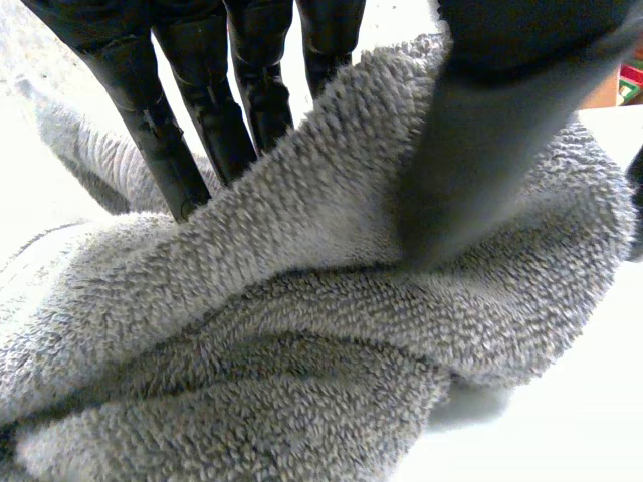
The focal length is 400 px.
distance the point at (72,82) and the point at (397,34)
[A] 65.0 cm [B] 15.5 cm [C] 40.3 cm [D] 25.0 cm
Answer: A
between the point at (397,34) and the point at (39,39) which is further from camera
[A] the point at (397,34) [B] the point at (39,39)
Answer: A
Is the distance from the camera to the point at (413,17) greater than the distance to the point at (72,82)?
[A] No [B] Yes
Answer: B
